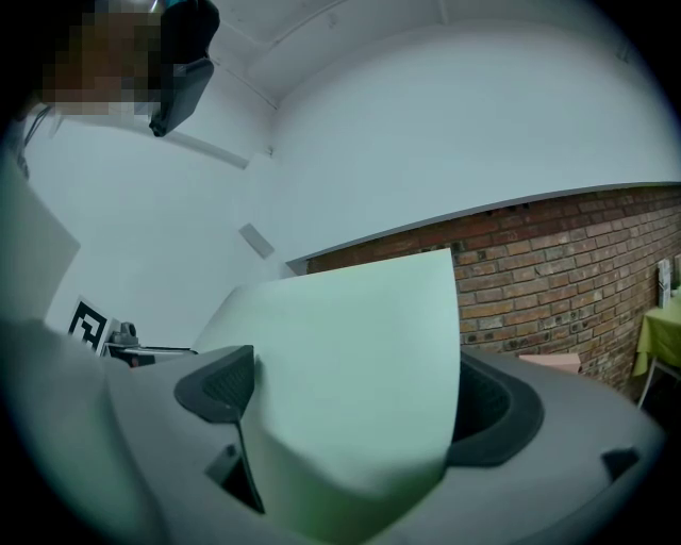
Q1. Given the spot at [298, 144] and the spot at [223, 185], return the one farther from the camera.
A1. The spot at [298, 144].

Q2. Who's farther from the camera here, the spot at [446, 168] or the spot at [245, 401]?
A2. The spot at [446, 168].

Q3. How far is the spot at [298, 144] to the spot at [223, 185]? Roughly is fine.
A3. About 574 mm.

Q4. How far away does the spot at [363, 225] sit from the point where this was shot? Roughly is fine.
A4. About 692 mm.

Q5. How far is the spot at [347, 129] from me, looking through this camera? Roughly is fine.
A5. About 736 mm.

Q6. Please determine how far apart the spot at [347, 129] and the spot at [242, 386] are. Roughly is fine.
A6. About 1094 mm.

